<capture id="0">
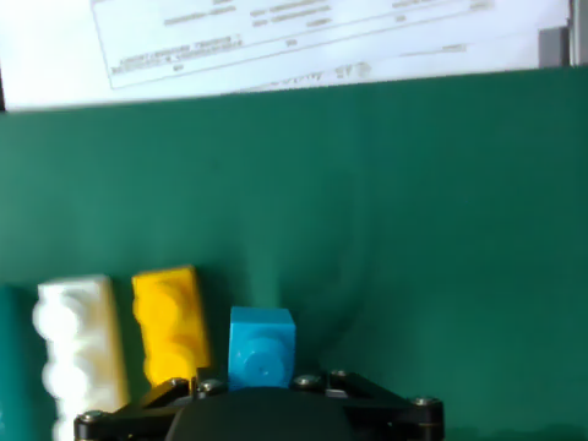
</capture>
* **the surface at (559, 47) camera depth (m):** 0.324
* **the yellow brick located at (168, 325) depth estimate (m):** 0.291
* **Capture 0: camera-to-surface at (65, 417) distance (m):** 0.298
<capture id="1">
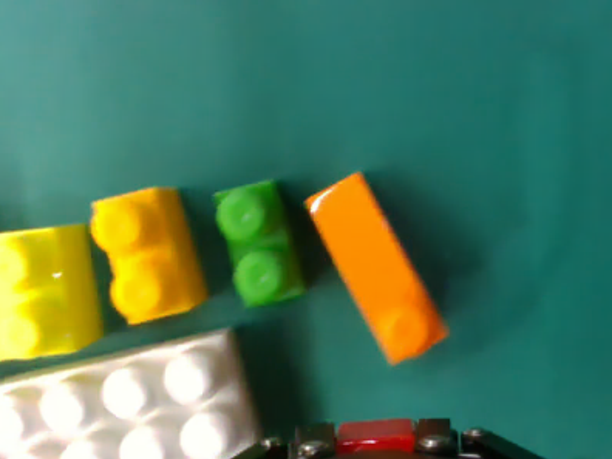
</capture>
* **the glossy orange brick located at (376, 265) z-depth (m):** 0.348
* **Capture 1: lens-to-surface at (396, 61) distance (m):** 0.376
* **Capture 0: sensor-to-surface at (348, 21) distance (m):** 0.315
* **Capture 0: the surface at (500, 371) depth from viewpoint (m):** 0.342
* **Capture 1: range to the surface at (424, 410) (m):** 0.385
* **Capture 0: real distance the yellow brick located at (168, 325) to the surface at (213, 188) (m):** 0.083
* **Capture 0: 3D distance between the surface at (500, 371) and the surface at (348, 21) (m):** 0.225
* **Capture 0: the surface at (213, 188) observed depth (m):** 0.320
